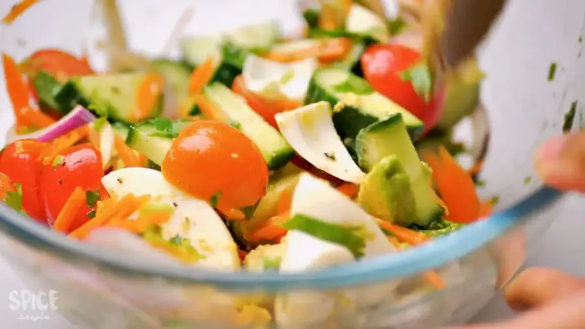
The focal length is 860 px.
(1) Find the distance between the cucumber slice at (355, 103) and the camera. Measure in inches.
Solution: 11.2 inches
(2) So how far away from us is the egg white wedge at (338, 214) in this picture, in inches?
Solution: 9.0 inches
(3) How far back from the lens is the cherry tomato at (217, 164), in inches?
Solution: 9.6 inches
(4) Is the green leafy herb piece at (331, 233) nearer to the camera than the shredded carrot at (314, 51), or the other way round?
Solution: the green leafy herb piece
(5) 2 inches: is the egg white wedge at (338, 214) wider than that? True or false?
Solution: false
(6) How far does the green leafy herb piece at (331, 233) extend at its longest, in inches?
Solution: 0.8 inches
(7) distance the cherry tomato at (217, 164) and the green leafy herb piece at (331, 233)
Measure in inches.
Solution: 1.6 inches
